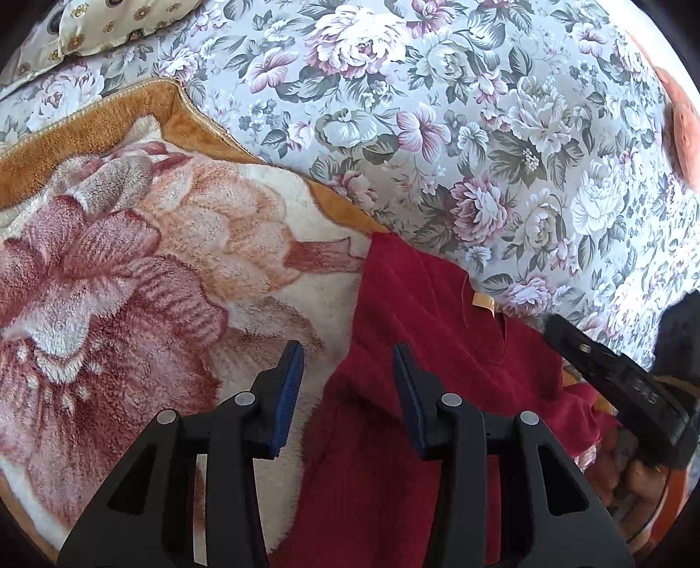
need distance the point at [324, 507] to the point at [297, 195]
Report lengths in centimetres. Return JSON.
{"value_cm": 26.7}
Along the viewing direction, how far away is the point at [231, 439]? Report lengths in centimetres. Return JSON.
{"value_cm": 6.2}
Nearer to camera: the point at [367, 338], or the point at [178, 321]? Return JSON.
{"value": "point at [178, 321]"}
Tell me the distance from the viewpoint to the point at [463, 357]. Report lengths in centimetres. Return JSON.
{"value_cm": 20.9}
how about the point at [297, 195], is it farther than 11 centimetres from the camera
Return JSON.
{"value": true}
